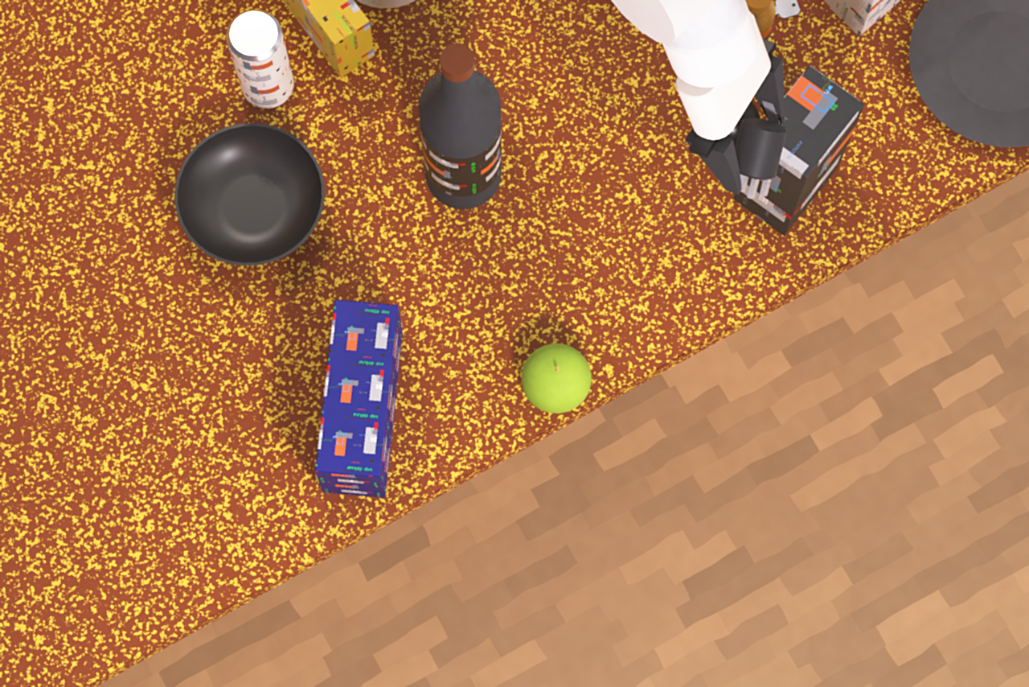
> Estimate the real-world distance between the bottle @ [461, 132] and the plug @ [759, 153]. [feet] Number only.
1.0
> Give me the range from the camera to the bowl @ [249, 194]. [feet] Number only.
7.4
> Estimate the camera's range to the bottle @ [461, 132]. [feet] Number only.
6.8
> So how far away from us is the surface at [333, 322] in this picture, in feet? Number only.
7.0
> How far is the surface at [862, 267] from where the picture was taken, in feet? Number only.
9.8
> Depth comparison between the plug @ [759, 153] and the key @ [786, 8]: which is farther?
key
